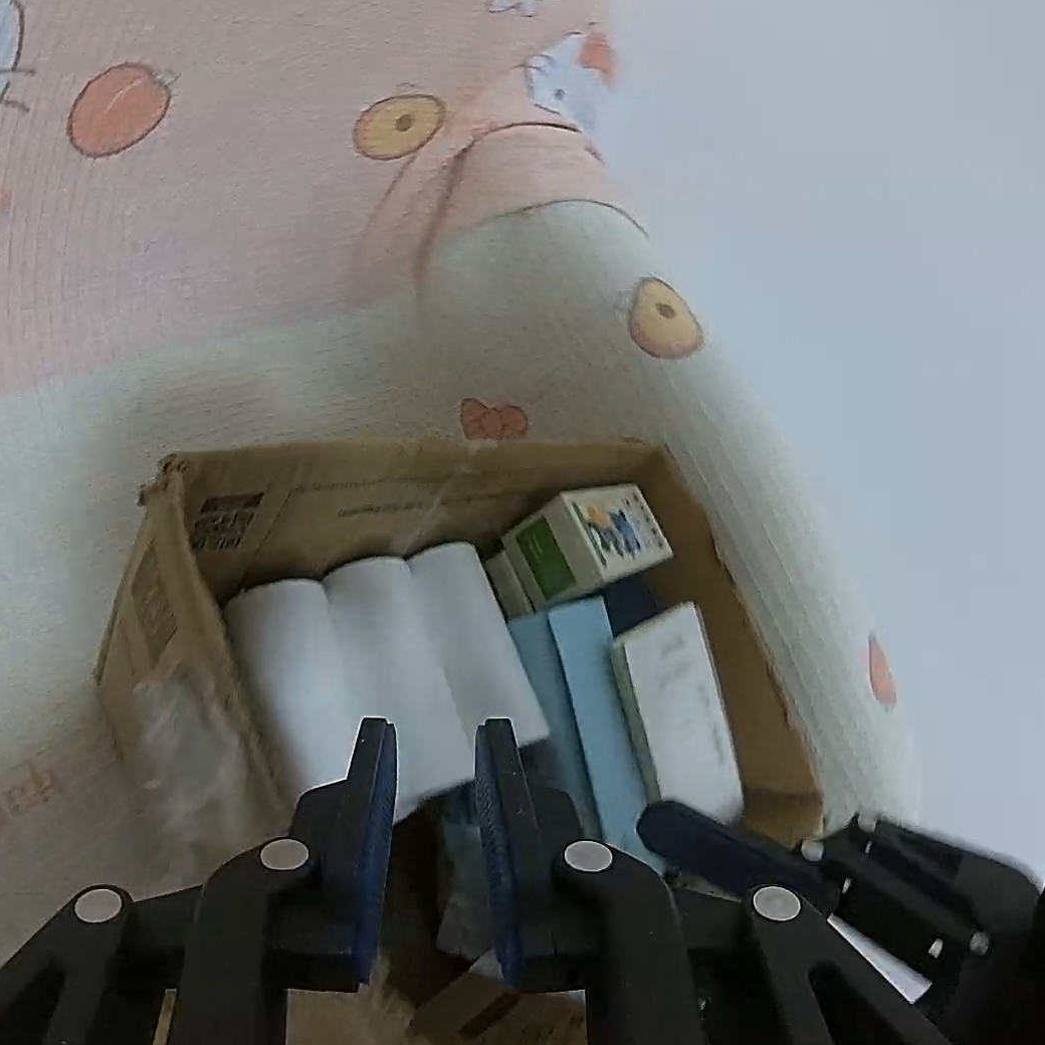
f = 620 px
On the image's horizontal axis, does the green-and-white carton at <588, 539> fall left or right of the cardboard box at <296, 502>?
Right.
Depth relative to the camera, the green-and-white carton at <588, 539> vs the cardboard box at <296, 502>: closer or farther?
Farther.
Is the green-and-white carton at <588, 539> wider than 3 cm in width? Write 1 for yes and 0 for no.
1
